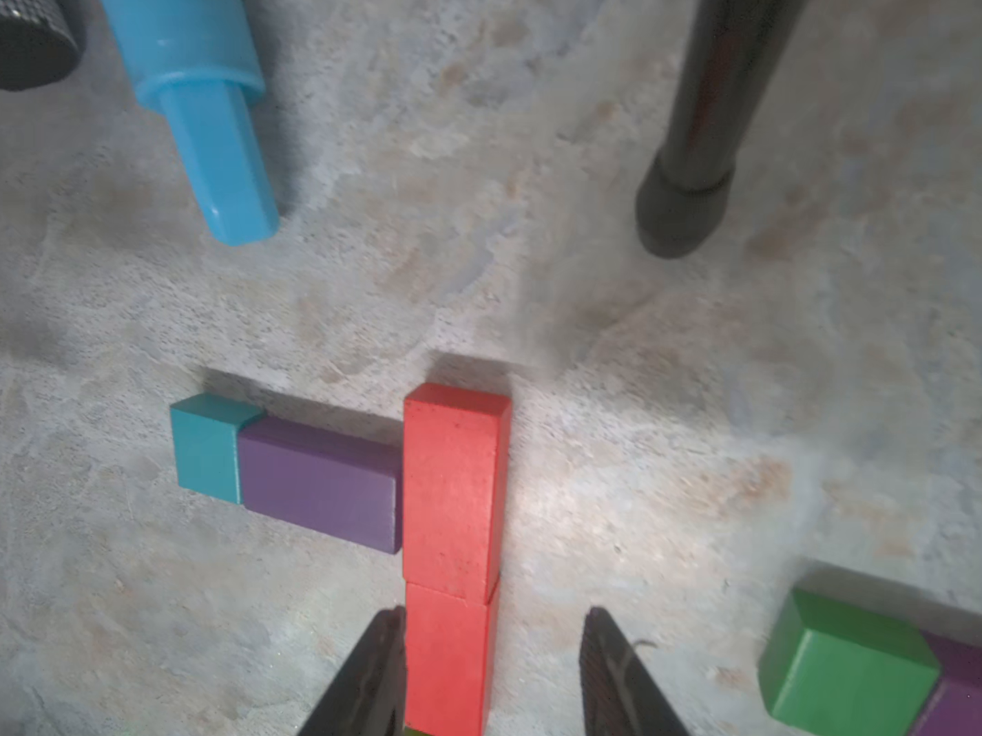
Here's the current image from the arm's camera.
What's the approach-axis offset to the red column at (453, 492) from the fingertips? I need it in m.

0.045 m

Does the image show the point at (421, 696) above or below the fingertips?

below

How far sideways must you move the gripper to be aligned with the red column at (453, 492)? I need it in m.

left by 0.012 m

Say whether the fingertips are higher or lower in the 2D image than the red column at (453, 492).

lower

